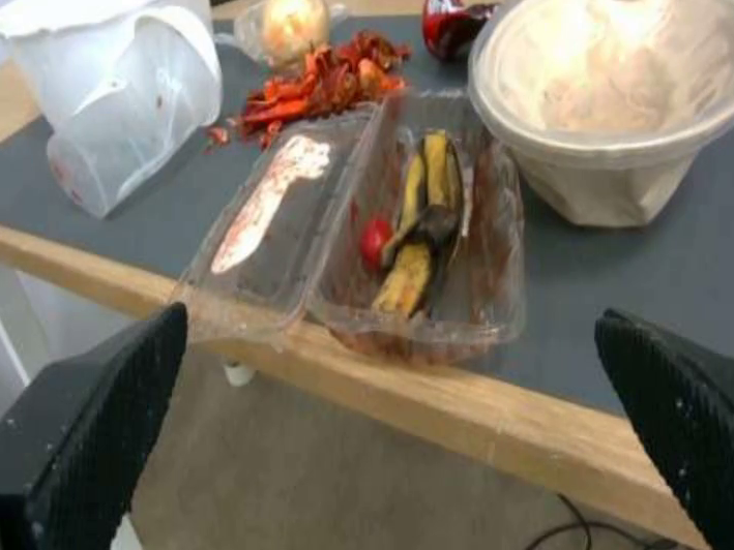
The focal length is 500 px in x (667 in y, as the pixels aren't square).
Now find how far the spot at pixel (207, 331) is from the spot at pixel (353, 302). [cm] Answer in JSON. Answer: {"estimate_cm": 8.0}
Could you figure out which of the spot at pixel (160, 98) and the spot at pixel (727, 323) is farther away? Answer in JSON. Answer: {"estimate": "spot at pixel (160, 98)"}
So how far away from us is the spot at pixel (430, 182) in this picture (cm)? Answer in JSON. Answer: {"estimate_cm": 30.1}
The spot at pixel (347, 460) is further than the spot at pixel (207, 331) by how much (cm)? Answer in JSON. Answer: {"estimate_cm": 84.3}
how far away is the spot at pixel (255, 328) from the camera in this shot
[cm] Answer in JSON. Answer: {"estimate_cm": 26.1}
